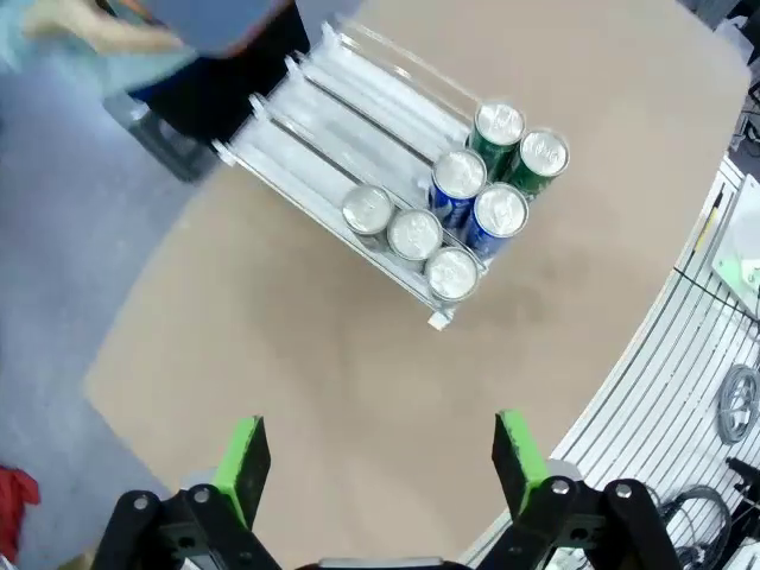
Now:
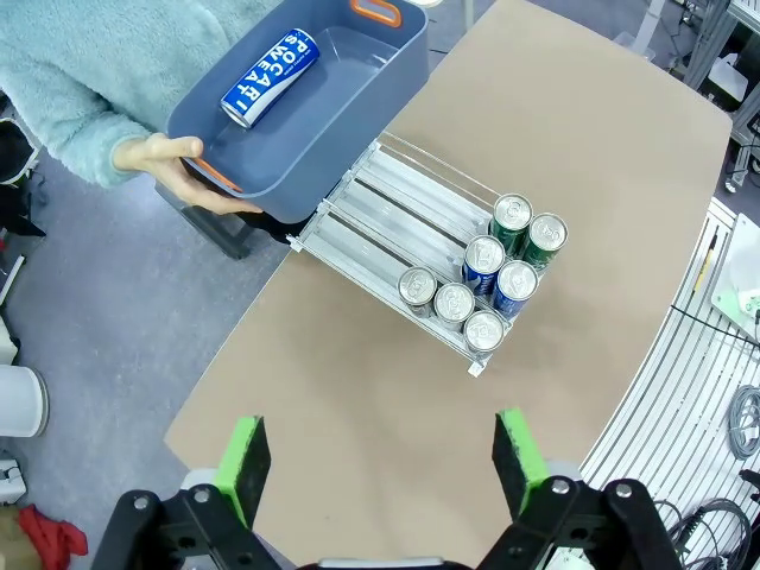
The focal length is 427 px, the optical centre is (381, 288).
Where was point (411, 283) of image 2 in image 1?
[360, 205]
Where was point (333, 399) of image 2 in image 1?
[262, 348]
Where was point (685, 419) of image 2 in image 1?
[674, 395]
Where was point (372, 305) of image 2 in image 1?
[314, 234]
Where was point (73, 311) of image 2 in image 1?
[19, 243]
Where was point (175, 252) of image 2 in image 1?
[123, 176]
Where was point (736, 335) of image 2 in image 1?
[735, 307]
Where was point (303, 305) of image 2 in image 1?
[231, 231]
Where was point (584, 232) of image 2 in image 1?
[582, 164]
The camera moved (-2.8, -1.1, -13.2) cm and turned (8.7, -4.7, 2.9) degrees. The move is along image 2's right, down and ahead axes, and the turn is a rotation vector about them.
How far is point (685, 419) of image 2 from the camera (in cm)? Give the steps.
Same point in image 1: (674, 395)
Lens distortion: too large to triangulate
Depth by eye ~ 66.6 cm
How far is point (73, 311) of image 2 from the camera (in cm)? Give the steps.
Same point in image 1: (19, 243)
Lens distortion: too large to triangulate
Depth by eye ~ 184.3 cm
